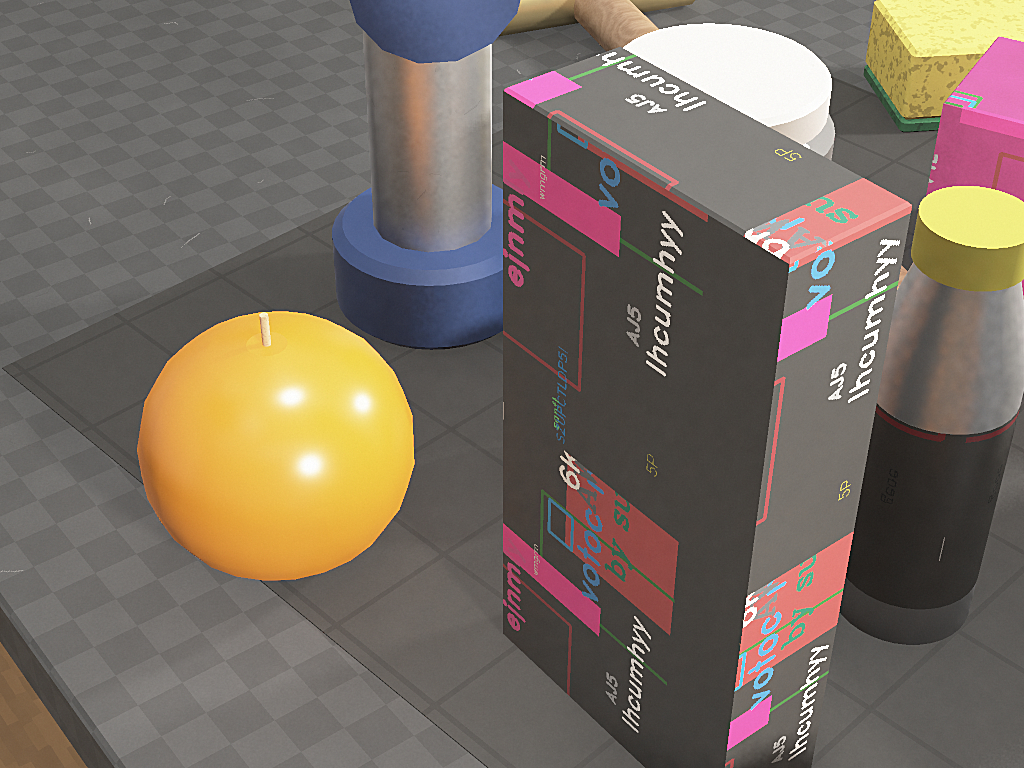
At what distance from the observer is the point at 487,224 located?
0.594m

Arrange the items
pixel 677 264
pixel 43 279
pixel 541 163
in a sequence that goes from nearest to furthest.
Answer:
pixel 677 264
pixel 541 163
pixel 43 279

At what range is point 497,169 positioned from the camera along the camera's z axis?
2.294 feet

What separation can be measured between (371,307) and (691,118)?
24.6 cm

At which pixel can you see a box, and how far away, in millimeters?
(684, 407), 364 millimeters

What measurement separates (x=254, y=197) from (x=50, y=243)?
0.279ft

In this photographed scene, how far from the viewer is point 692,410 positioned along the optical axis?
362mm

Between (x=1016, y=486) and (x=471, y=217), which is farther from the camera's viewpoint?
(x=471, y=217)

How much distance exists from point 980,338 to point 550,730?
15.9 cm

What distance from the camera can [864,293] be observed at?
340mm

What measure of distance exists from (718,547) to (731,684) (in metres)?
0.040

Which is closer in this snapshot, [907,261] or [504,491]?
[504,491]

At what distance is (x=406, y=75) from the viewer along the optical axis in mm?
543

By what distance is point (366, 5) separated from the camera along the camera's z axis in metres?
0.513

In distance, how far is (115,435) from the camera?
557mm

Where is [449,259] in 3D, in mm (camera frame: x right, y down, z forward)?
(-22, -44, 580)

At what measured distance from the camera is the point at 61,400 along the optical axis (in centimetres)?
57.2

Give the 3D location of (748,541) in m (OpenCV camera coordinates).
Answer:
(0.053, 0.035, 0.364)
